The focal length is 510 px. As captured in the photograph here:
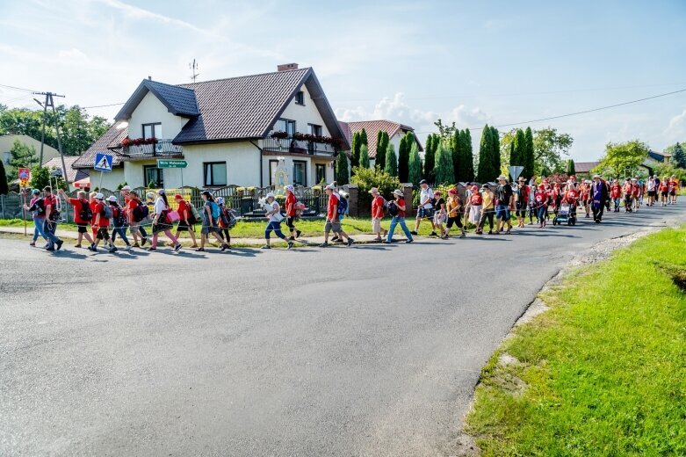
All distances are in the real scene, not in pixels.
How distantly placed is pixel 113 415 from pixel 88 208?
12.4 m

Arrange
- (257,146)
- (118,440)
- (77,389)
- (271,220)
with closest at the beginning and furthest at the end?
1. (118,440)
2. (77,389)
3. (271,220)
4. (257,146)

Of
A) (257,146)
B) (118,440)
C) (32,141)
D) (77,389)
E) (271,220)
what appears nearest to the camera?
(118,440)

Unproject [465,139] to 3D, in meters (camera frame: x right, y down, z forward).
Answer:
(8.72, -6.37, 36.62)

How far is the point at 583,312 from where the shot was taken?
6832 millimetres

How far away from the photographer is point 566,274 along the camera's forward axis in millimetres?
9602

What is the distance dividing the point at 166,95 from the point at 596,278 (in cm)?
2694

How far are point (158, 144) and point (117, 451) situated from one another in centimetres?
2884

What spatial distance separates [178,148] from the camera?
99.6 feet

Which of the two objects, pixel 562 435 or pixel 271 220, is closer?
pixel 562 435

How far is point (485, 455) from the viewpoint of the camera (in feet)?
12.3

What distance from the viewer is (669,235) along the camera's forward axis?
14.4 metres

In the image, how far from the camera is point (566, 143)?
58.8m

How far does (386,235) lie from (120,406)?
13.6 m

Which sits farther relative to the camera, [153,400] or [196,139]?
[196,139]

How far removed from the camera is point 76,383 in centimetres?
490

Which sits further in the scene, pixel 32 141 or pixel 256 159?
pixel 32 141

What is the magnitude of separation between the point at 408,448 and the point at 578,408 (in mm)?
1628

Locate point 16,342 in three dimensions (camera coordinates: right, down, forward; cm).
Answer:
(-391, 136, 614)

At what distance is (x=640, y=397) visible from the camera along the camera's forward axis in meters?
4.71

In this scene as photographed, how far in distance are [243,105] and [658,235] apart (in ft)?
74.1

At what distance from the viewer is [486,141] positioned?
3647 cm

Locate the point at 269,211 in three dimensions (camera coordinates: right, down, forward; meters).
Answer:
(-2.12, -0.49, 14.72)
